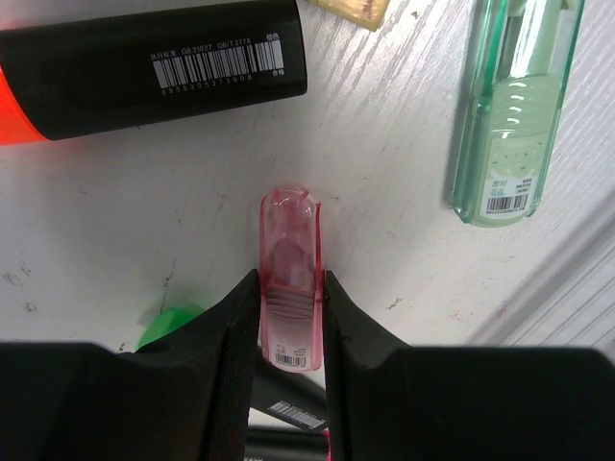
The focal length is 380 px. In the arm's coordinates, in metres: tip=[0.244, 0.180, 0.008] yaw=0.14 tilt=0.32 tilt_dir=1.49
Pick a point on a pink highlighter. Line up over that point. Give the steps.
Pink highlighter: pixel (291, 249)
Spot straight below the gripper: (291, 278)
Error right in the picture ≈ 0.000 m
Error up in the picture ≈ 0.021 m
Picture right, in the arm's axes = (cos(yaw), sin(yaw)) = (cos(0.14), sin(0.14)) = (0.990, 0.140)
Picture up, in the arm's axes = (-sin(yaw), cos(yaw)) = (-0.140, 0.990)
Move = error right × picture right + error up × picture up = 0.000 × (0.990, 0.140) + 0.021 × (-0.140, 0.990) = (-0.003, 0.021) m
New position = tip + move = (0.244, 0.180) + (-0.003, 0.021) = (0.241, 0.201) m
Distance to move = √((-0.003)² + 0.021²) = 0.021 m
Lined up already (within 0.02 m)? 0.021 ≥ 0.02, so no
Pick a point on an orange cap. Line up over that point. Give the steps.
Orange cap: pixel (17, 130)
Spot straight below the gripper: (291, 278)
Error right in the picture ≈ -0.072 m
Error up in the picture ≈ 0.065 m
Picture right, in the arm's axes = (cos(yaw), sin(yaw)) = (cos(0.14), sin(0.14)) = (0.990, 0.140)
Picture up, in the arm's axes = (-sin(yaw), cos(yaw)) = (-0.140, 0.990)
Move = error right × picture right + error up × picture up = -0.072 × (0.990, 0.140) + 0.065 × (-0.140, 0.990) = (-0.080, 0.054) m
New position = tip + move = (0.244, 0.180) + (-0.080, 0.054) = (0.164, 0.234) m
Distance to move = √((-0.080)² + 0.054²) = 0.097 m
Lined up already (within 0.02 m)? 0.097 ≥ 0.02, so no
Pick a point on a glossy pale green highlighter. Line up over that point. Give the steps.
Glossy pale green highlighter: pixel (528, 36)
Spot straight below the gripper: (291, 278)
Error right in the picture ≈ 0.064 m
Error up in the picture ≈ 0.087 m
Picture right, in the arm's axes = (cos(yaw), sin(yaw)) = (cos(0.14), sin(0.14)) = (0.990, 0.140)
Picture up, in the arm's axes = (-sin(yaw), cos(yaw)) = (-0.140, 0.990)
Move = error right × picture right + error up × picture up = 0.064 × (0.990, 0.140) + 0.087 × (-0.140, 0.990) = (0.051, 0.095) m
New position = tip + move = (0.244, 0.180) + (0.051, 0.095) = (0.295, 0.275) m
Distance to move = √(0.051² + 0.095²) = 0.108 m
Lined up already (within 0.02 m)? 0.108 ≥ 0.02, so no
